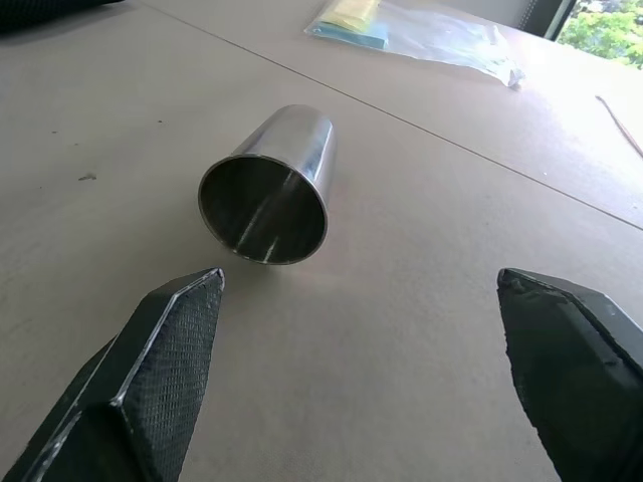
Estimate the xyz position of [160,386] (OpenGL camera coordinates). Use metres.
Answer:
(-0.026, -0.024, -0.066)

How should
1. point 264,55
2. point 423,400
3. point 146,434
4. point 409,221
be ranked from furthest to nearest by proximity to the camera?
1. point 264,55
2. point 409,221
3. point 423,400
4. point 146,434

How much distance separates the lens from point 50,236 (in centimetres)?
17.7

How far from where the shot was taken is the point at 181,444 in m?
0.072

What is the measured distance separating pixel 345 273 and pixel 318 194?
54mm

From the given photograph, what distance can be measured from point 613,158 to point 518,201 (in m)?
0.144

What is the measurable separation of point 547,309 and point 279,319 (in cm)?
11.1

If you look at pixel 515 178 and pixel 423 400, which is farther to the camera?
pixel 515 178

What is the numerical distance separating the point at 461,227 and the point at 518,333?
0.161 m

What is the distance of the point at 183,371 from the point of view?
2.94 inches

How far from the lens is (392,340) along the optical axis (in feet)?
0.563

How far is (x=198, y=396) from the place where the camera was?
3.22 inches

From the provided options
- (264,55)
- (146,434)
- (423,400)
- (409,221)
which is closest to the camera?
(146,434)

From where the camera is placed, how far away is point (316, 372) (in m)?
0.155

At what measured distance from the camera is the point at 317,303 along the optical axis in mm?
178

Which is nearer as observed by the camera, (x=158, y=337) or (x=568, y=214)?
(x=158, y=337)

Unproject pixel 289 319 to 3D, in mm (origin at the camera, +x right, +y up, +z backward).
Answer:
(-11, -34, -170)

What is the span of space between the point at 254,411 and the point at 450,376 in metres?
0.081

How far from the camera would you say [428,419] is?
14.8 centimetres

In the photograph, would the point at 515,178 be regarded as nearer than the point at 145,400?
No

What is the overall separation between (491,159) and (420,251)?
14.0 cm

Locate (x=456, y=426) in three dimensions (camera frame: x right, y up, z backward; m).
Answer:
(0.052, -0.069, -0.146)

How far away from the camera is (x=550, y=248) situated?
240mm
